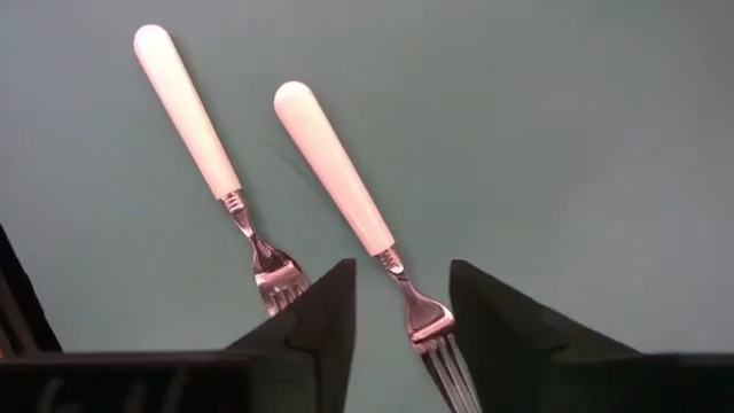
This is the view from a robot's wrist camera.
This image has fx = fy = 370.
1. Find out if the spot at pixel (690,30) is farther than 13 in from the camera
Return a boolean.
false
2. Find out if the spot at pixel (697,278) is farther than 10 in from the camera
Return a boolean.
false
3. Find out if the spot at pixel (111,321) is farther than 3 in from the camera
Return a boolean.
true
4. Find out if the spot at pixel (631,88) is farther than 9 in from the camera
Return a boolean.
false
